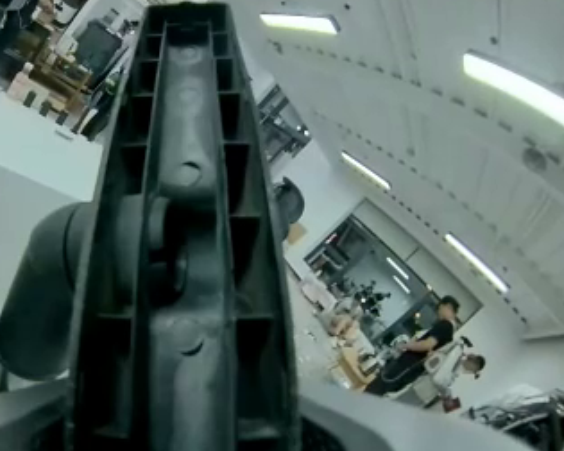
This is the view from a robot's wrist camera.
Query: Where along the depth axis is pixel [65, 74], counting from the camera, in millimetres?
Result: 2601
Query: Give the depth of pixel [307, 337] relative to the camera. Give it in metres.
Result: 3.79
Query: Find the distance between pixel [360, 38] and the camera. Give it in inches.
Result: 104
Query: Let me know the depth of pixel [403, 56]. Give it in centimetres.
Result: 245
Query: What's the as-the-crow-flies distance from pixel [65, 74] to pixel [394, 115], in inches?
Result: 175
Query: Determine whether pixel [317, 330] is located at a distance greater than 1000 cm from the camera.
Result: no
